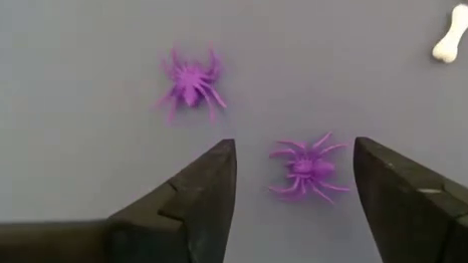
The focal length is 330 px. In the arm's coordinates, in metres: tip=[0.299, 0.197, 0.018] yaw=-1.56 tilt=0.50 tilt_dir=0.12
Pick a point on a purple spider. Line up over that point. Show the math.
Purple spider: at (306, 167)
Spot straight below the gripper: (297, 155)
Error right in the picture ≈ 0.004 m
Error up in the picture ≈ -0.005 m
Picture right, in the arm's axes = (cos(yaw), sin(yaw)) = (cos(-1.56), sin(-1.56)) = (0.011, -1.000)
Picture up, in the arm's axes = (-sin(yaw), cos(yaw)) = (1.000, 0.011)
Move = error right × picture right + error up × picture up = 0.004 × (0.011, -1.000) + (-0.005) × (1.000, 0.011) = (-0.005, -0.004) m
Goal = tip + move = (0.299, 0.197) + (-0.005, -0.004) = (0.294, 0.193) m
Length of the move = √((-0.005)² + (-0.004)²) = 0.006 m
Lined up before moving (within 0.02 m)? 0.006 < 0.02, so yes
